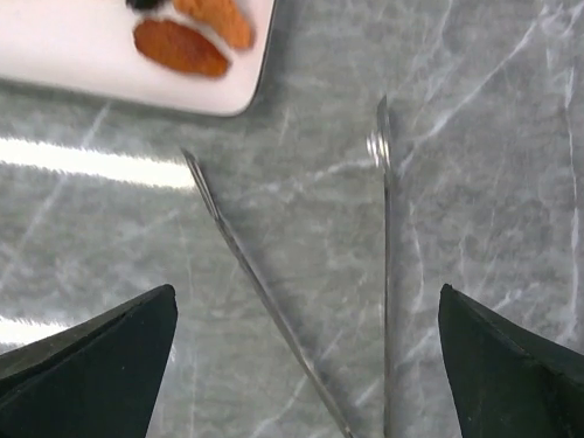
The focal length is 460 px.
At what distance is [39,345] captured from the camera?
9.8 centimetres

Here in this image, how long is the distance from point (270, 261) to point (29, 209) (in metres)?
0.180

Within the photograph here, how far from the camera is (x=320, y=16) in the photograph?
0.353 metres

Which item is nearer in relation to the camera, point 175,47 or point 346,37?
point 175,47

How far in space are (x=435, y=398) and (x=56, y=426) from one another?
1.019 feet

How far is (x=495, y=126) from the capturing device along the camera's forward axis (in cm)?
34.8

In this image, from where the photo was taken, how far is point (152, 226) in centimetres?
34.6

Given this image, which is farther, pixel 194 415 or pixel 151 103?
pixel 194 415

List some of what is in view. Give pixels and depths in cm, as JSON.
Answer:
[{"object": "white plate", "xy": [55, 43], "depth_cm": 34.1}, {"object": "orange chunk", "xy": [210, 5], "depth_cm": 31.4}]

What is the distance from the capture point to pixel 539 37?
0.352 meters

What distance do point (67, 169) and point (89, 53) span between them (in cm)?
8.5

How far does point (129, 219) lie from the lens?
346 millimetres

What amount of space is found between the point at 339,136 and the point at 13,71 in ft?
0.756

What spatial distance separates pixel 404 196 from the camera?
0.346m

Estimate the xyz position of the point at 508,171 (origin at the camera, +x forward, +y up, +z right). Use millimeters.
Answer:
(346, 37, 167)

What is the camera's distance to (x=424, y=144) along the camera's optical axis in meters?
0.348

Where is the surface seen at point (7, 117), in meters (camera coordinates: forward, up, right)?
(0.351, 0.074, -0.208)
